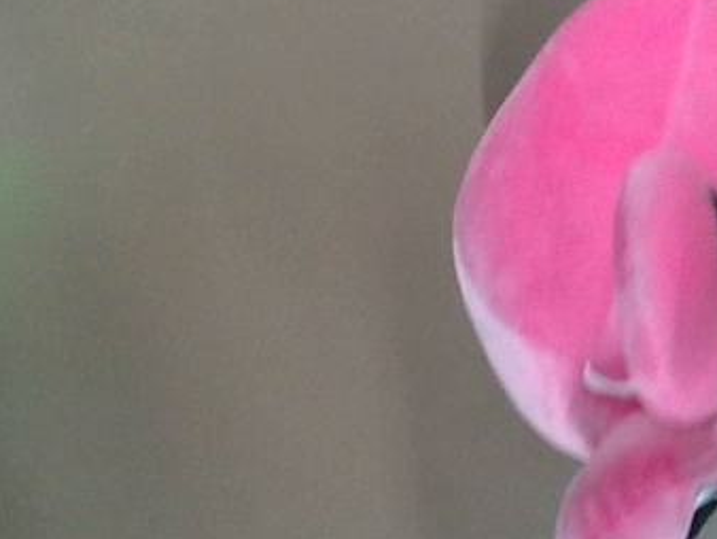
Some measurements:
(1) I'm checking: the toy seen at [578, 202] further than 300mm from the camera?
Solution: No.
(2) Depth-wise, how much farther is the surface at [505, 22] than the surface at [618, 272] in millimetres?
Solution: ~167mm.
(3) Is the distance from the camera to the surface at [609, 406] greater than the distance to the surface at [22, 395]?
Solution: No.
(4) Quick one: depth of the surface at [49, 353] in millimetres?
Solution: ~576mm.
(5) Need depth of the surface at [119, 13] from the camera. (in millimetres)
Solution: ~456mm.
